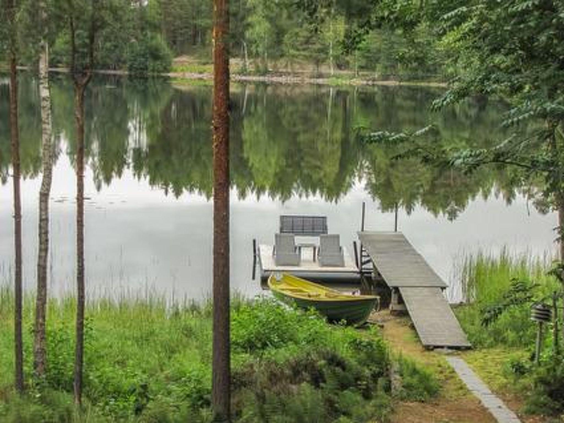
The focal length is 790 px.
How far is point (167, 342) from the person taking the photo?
631 inches

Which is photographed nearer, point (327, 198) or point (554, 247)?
point (554, 247)

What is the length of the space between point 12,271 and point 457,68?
13.8 m

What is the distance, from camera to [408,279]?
893 inches

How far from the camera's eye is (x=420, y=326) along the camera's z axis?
18.5 metres

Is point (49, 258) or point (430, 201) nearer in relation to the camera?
point (49, 258)

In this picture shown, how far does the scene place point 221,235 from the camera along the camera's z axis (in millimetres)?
10711

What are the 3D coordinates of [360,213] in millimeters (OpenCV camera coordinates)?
(3623, 82, 36219)

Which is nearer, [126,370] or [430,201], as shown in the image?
[126,370]

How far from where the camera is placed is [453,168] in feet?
33.1

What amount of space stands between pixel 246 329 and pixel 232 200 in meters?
22.8

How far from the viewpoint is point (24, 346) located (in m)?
14.3

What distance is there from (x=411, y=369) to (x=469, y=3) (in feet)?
22.4

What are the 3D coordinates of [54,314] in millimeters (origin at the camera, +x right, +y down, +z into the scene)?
(-5256, 2372, 18172)

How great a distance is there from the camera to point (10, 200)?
114 feet

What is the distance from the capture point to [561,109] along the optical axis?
7.50 metres

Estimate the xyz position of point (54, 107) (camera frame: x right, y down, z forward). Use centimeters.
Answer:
(-1882, -862, 6500)

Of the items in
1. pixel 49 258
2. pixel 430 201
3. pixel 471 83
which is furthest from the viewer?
pixel 430 201

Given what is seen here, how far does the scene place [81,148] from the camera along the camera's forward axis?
37.8ft

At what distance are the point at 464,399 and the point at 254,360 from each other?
3.61m

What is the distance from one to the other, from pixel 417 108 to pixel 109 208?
4388 cm

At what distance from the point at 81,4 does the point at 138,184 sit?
2982cm

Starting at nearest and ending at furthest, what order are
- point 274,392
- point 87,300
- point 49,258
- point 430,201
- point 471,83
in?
point 471,83 → point 274,392 → point 87,300 → point 49,258 → point 430,201
